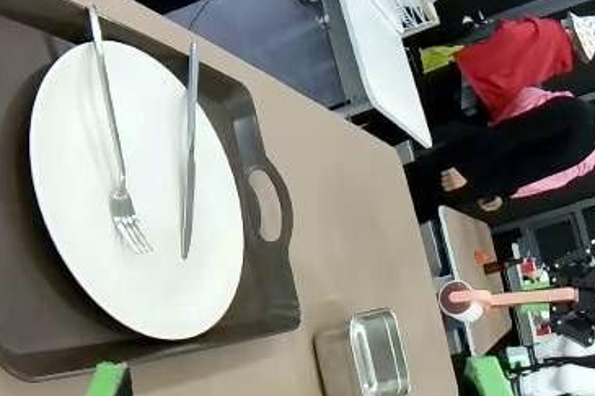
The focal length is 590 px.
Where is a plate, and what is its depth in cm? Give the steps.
Position in the image: (137, 186)
Edges: (67, 53), (205, 330)
Apparent size = sqrt((205 - 67)^2 + (330 - 53)^2) = 309 px
Physical size: about 25.1 cm
Distance = focal length * physical size / apparent size = 590 * 25.1 / 309 = 47.9 cm
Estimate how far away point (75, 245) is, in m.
0.390
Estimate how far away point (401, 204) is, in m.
1.221
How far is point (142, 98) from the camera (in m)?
0.509
